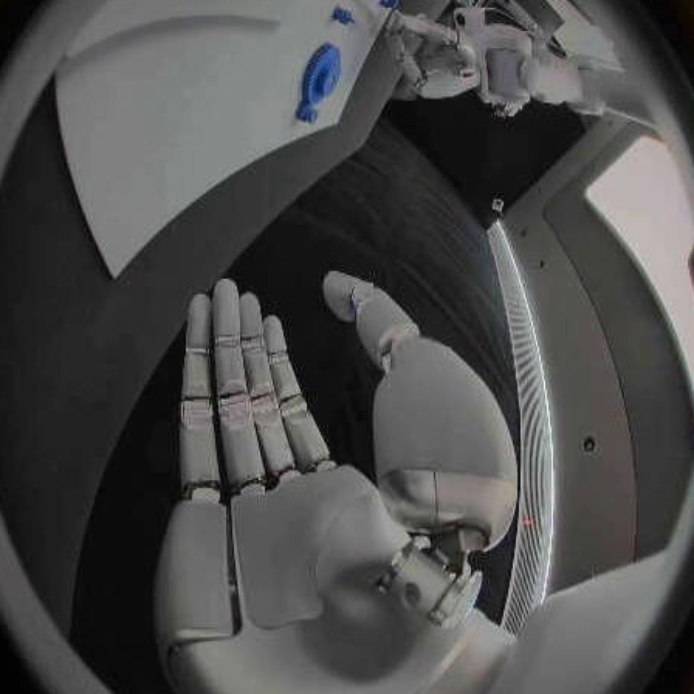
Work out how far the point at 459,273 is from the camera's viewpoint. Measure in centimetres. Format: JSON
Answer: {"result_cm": 148.4}
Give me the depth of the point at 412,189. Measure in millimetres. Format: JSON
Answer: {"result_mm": 1613}
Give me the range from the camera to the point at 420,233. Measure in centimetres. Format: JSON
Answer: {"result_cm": 137.9}
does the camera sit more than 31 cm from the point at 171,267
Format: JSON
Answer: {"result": false}
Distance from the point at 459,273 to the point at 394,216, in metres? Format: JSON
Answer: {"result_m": 0.654}
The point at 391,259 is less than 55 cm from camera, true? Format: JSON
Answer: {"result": false}
